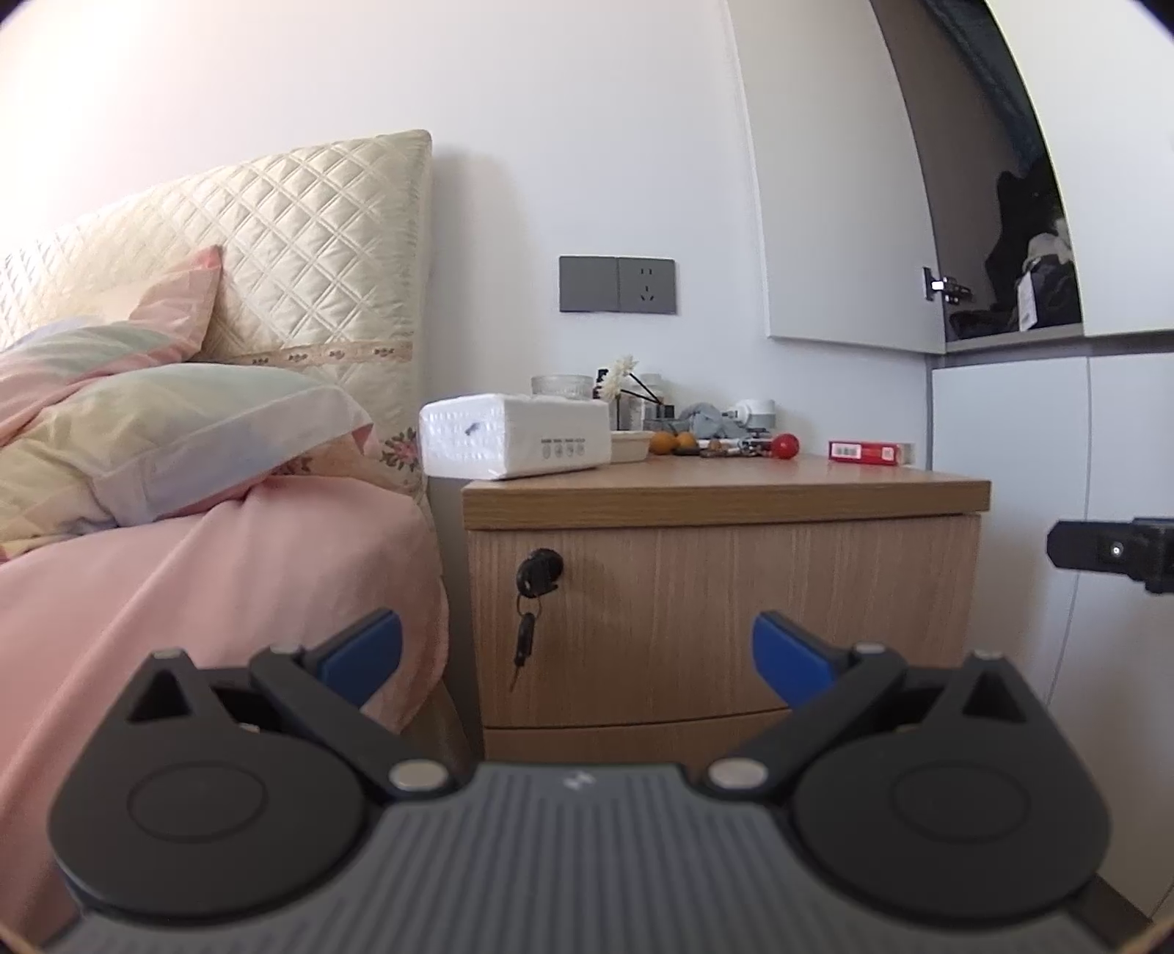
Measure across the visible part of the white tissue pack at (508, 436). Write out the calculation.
Actual size ≈ 15.6 cm
Edges: (420, 439), (611, 433)
Size in the image = √((611 − 420)² + (439 − 433)²) = 191 px
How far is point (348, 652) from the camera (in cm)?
10.4
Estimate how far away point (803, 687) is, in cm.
10.3
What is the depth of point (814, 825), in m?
0.047
